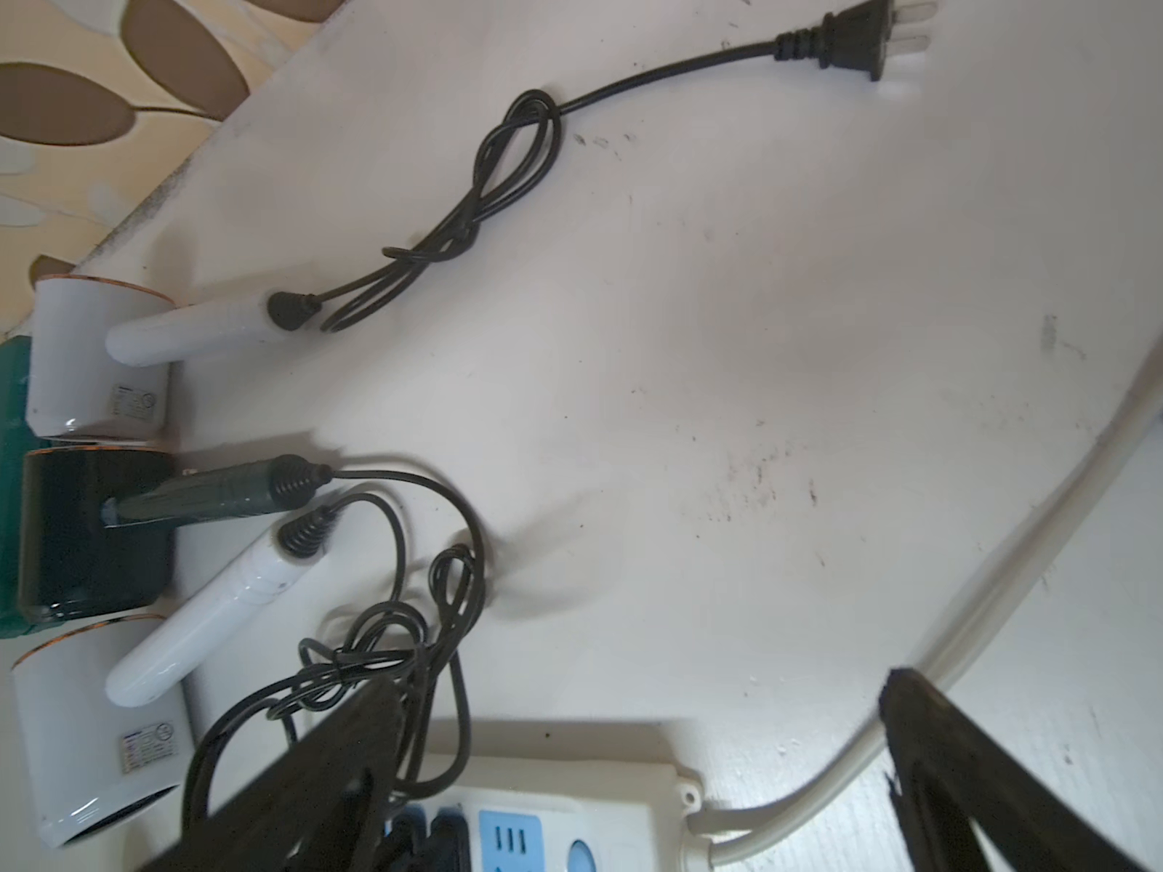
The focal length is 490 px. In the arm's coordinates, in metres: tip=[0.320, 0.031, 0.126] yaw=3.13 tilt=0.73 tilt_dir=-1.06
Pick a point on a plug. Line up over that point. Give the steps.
Plug: pixel (852, 41)
Going straight down, the gripper lands at: (750, 602)
Error right in the image ≈ 0.049 m
Error up in the image ≈ 0.207 m
Image right, in the arm's axes = (cos(yaw), sin(yaw)) = (cos(3.13), sin(3.13)) = (-1.000, 0.012)
Image up, in the arm's axes = (-sin(yaw), cos(yaw)) = (-0.012, -1.000)
Move = error right × image right + error up × image up = 0.049 × (-1.000, 0.012) + 0.207 × (-0.012, -1.000) = (-0.051, -0.206) m
Goal = tip + move = (0.320, 0.031) + (-0.051, -0.206) = (0.269, -0.175) m
Length of the move = √((-0.051)² + (-0.206)²) = 0.212 m
Lined up before moving (within 0.02 m)? 0.212 ≥ 0.02, so no
